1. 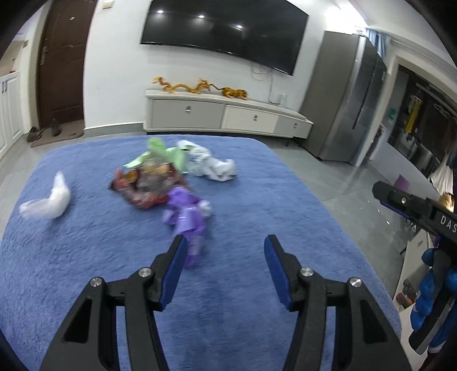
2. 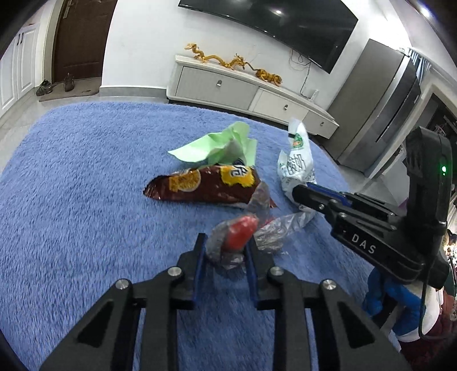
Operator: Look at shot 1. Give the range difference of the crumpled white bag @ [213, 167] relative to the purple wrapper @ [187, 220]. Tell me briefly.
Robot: 0.103 metres, approximately.
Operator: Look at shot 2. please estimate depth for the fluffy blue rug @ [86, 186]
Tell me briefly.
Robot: About 0.123 metres.
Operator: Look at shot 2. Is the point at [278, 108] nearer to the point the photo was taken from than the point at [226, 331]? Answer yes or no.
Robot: No.
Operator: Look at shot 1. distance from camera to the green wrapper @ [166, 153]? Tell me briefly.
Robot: Close to 0.257 metres.
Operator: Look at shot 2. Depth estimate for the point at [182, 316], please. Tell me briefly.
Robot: Approximately 0.093 metres.
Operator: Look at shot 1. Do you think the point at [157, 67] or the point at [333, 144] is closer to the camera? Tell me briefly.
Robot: The nearer one is the point at [157, 67].
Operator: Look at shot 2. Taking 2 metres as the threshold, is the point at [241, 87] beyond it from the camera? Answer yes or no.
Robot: No.
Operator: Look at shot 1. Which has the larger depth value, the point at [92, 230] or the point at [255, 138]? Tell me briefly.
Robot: It would be the point at [255, 138].
